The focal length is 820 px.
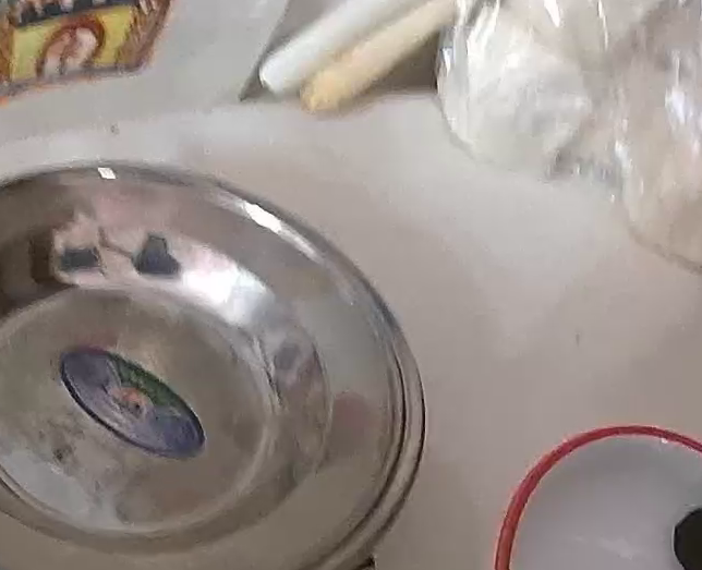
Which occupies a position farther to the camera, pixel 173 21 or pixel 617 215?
pixel 617 215

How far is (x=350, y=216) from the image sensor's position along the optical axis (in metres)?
0.356

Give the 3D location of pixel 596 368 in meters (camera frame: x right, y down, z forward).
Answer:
(0.106, 0.035, 0.341)

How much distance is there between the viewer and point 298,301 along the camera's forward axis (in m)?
0.271

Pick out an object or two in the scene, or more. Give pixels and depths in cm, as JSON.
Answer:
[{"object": "steel plates", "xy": [133, 402], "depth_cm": 23.8}]

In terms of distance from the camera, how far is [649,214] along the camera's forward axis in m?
0.424

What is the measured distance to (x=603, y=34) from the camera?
0.376 meters

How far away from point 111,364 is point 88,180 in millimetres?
66

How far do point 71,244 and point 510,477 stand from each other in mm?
171

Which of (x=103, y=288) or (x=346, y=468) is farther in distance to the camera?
(x=103, y=288)

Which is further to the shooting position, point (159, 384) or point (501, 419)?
point (501, 419)

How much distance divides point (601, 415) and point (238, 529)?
0.174 metres

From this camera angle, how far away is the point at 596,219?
437mm

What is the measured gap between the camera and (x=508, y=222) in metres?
0.400

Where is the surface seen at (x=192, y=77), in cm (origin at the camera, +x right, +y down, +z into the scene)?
(-7.6, -9.7, 36.7)

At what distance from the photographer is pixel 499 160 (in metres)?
0.431

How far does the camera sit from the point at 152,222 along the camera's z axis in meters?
0.273

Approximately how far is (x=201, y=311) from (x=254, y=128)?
5.41 inches
